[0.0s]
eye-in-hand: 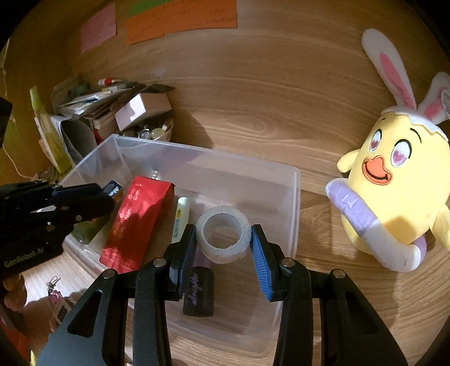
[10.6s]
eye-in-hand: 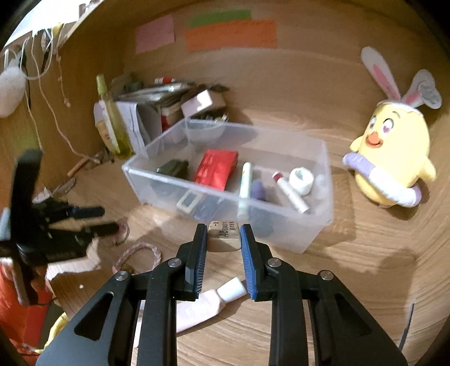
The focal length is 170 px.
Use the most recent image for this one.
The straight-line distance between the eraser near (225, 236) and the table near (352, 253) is 18.0 cm.
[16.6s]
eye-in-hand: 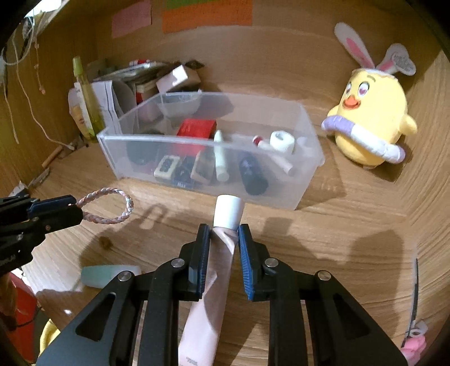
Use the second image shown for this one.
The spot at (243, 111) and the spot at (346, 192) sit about 27.1 cm from each other.
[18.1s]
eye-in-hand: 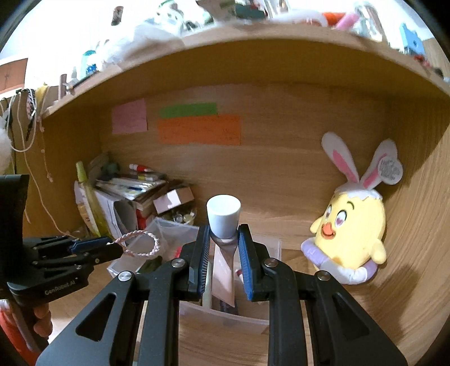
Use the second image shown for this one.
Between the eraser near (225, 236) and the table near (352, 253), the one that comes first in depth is the eraser.
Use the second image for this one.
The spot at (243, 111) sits 36.2 cm from the camera.
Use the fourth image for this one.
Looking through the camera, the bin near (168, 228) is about 34.3 cm away.
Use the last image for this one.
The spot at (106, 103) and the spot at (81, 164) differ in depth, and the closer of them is the spot at (81, 164).
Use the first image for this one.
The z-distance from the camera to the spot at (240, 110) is 24.2 cm.
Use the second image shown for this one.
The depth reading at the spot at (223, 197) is 16.1 cm.
